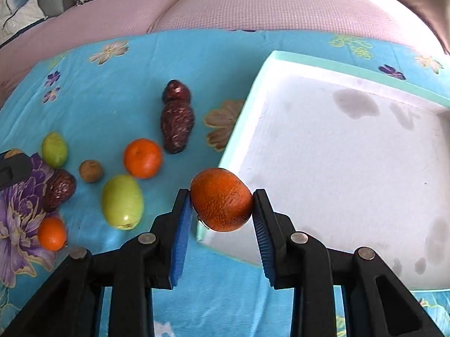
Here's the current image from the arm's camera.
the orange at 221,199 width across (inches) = 1.4
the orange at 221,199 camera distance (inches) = 4.2
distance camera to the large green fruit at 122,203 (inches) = 6.7
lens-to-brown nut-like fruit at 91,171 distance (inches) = 8.1
